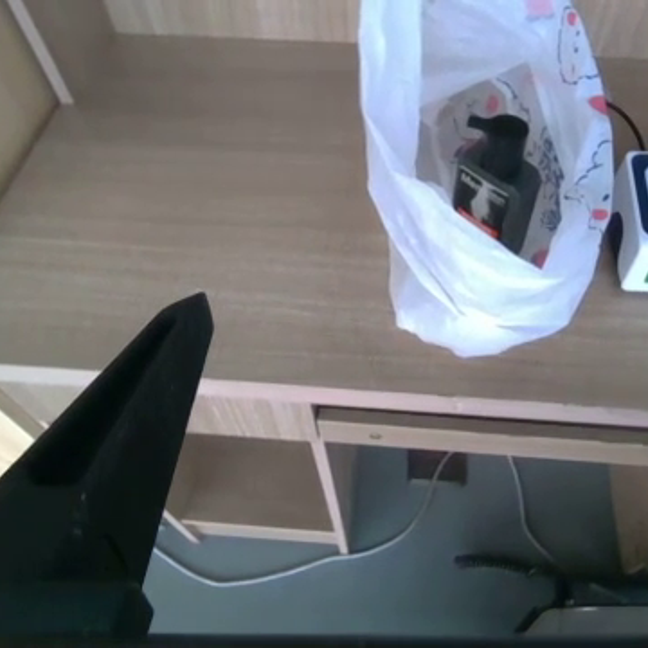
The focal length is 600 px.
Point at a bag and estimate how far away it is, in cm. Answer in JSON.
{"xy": [483, 270], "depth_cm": 35.3}
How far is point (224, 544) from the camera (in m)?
1.032
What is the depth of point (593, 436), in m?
0.515
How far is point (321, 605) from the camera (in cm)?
97.8
